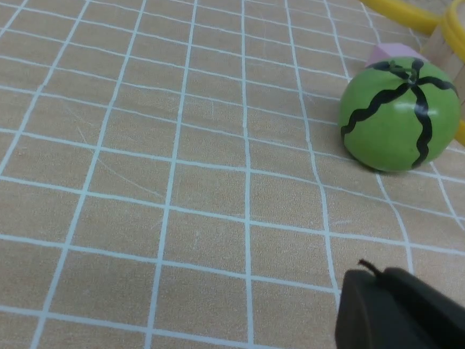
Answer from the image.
What distance is the green melon at pixel x=399, y=116 from the camera at?
Answer:
0.292 metres
What does the green melon at pixel x=399, y=116 measure across?
Answer:
0.072 metres
